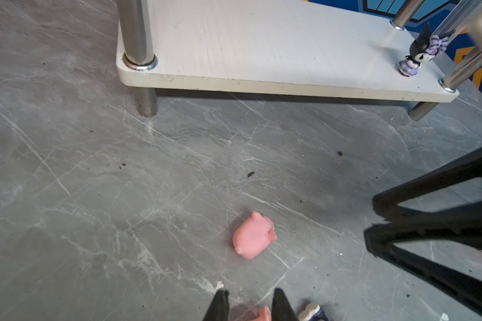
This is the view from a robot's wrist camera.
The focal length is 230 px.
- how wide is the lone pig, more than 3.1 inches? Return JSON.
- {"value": false}
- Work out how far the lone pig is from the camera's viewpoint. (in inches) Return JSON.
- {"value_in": 8.3}
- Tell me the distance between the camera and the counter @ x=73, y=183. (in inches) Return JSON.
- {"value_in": 8.5}
